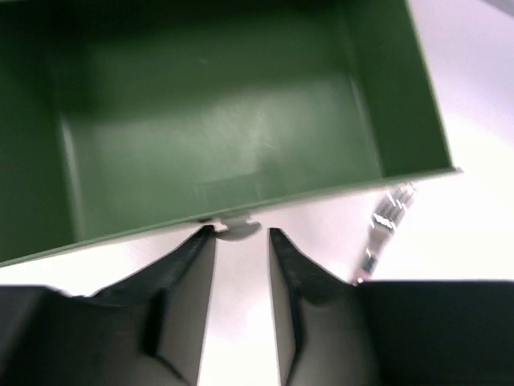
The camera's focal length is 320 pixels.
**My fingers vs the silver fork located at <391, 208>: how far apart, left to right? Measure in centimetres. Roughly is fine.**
right: 15 centimetres

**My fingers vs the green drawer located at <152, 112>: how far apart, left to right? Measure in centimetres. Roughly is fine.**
left: 5 centimetres

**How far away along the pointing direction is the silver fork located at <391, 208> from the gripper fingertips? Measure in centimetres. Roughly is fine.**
approx. 12 centimetres

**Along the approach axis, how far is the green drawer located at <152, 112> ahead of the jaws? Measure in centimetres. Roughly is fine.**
approx. 6 centimetres

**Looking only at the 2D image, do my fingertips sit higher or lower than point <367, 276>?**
higher

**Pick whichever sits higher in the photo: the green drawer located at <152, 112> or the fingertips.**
the green drawer located at <152, 112>

